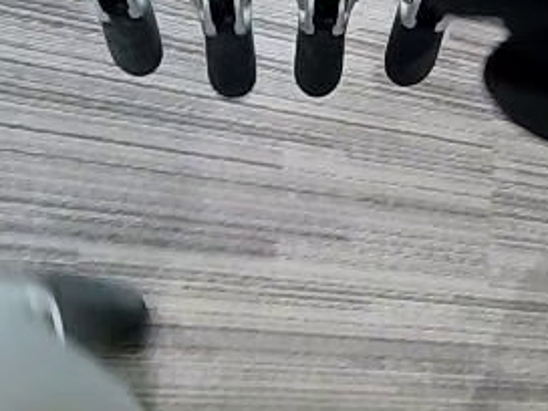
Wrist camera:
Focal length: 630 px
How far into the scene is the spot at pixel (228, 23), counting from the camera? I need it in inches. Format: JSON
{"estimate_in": 6.4}
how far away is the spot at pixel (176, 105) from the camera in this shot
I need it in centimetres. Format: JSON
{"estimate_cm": 56.4}
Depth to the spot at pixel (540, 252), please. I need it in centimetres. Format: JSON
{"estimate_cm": 65.9}
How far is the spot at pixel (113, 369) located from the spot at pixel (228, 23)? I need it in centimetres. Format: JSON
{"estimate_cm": 43.7}
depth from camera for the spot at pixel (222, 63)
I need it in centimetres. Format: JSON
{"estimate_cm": 18.3}
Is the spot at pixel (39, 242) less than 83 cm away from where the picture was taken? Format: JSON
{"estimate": true}
